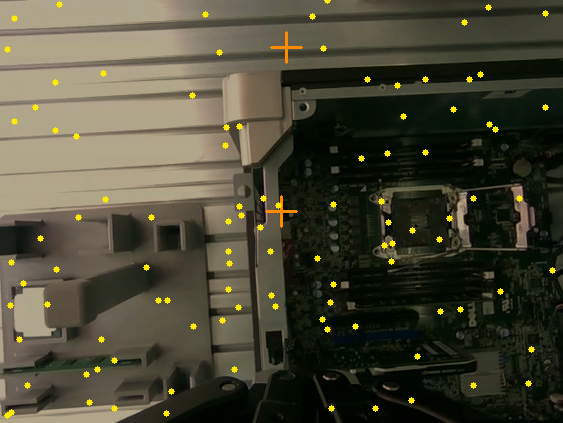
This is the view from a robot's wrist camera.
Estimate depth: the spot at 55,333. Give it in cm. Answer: 35.5
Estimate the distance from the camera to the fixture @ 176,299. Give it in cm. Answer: 37.2
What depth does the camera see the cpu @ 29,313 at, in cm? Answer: 35.2
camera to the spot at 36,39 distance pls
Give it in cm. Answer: 38.3
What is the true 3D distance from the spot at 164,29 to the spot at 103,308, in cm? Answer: 30.3
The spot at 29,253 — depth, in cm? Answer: 36.8
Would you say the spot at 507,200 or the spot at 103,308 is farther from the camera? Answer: spot at 507,200
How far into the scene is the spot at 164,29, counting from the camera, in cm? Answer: 38.6
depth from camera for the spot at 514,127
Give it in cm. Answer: 36.1
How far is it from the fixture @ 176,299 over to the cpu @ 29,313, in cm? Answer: 14.6
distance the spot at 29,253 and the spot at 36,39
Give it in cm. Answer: 23.6
